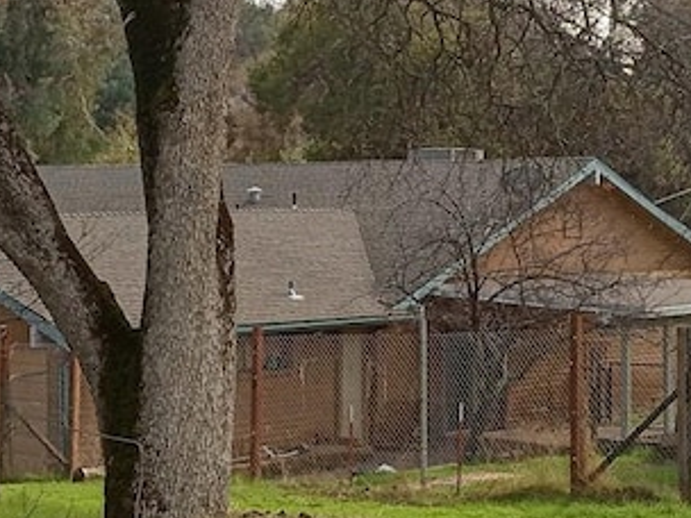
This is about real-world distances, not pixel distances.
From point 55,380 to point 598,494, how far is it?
322 inches

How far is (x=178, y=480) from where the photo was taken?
11.6 meters

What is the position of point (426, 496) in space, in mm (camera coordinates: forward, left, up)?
(15341, -775, -2278)

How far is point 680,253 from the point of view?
2800 centimetres

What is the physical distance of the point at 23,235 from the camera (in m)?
11.5

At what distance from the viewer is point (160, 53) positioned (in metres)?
11.6

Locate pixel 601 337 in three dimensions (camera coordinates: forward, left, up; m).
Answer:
(22.01, -3.53, -1.08)

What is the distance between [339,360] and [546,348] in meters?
2.95

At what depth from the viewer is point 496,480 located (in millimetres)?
16119

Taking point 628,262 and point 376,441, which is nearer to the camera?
point 376,441

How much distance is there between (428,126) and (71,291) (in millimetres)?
4553

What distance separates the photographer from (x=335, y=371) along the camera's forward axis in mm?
22724

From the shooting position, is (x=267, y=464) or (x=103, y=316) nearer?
(x=103, y=316)

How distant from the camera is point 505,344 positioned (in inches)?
813

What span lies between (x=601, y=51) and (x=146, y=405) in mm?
4450

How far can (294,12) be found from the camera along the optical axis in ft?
50.9

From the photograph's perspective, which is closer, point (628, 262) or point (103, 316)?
point (103, 316)

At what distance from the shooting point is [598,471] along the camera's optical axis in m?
14.8

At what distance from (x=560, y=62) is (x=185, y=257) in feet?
11.9

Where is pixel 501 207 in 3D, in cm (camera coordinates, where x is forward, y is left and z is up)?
(2301, -224, 74)

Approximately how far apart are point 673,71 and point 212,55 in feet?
11.3

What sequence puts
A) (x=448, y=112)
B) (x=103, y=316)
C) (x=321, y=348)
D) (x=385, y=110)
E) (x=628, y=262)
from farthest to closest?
(x=628, y=262)
(x=321, y=348)
(x=385, y=110)
(x=448, y=112)
(x=103, y=316)

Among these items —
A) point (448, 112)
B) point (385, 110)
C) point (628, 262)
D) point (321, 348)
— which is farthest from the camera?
point (628, 262)
